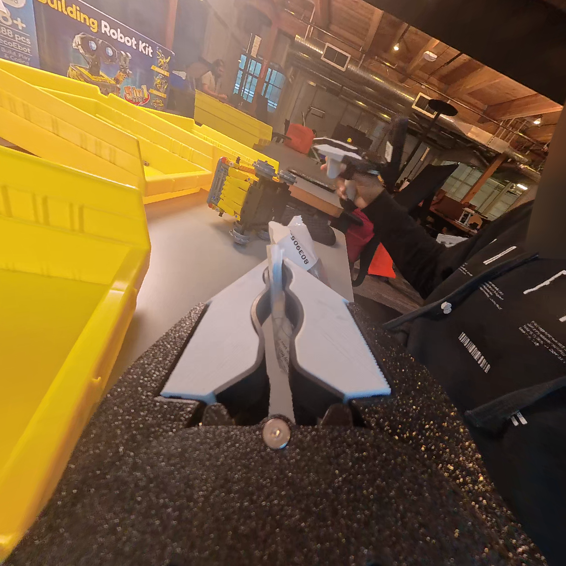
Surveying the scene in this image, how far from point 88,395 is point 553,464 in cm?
28.5

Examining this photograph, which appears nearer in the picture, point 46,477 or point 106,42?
point 46,477

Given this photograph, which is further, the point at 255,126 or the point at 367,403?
the point at 255,126

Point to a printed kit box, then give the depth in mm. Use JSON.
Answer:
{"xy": [101, 46], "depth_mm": 482}

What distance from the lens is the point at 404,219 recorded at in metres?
0.526

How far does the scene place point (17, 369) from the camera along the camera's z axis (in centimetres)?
15.6

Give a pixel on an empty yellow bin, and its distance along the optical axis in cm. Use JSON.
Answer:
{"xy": [61, 275], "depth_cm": 22.1}

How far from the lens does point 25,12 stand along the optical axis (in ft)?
1.294

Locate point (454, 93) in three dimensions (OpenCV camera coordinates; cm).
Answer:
(359.7, -399.4, 499.2)

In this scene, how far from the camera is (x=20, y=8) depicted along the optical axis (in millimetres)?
389

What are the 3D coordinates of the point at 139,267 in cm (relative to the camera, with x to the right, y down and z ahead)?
(-12.3, -1.3, 20.4)

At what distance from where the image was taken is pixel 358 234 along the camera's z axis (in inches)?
43.55

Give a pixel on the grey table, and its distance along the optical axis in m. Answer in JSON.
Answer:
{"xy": [189, 263], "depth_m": 0.320}

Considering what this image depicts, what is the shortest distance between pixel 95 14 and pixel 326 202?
24.42 inches

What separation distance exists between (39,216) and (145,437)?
0.771ft

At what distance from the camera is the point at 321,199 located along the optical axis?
72.3 cm

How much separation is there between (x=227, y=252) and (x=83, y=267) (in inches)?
7.42

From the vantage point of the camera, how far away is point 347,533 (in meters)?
0.039

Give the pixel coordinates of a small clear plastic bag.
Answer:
[292, 245]

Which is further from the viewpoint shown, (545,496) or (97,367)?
(545,496)

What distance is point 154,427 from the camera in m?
0.057
